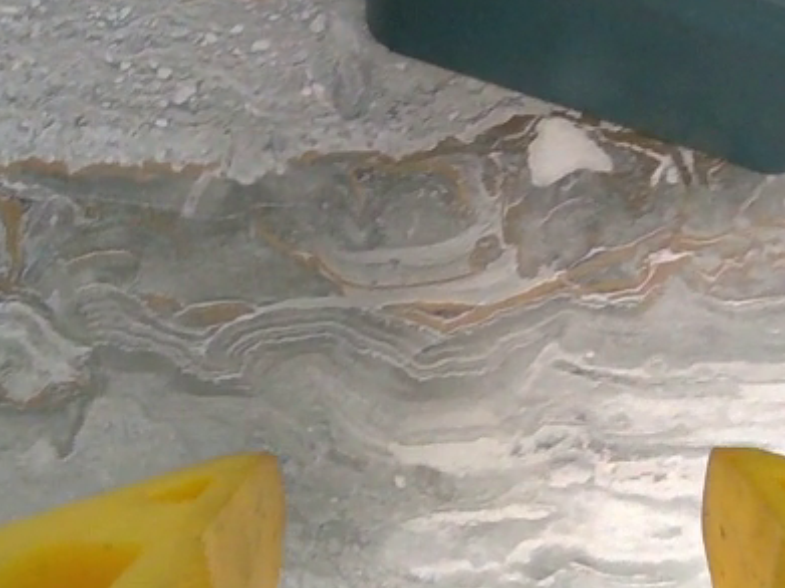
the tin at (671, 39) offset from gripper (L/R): 0.038 meters right
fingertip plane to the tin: 0.089 meters
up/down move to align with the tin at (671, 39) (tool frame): 0.031 meters up
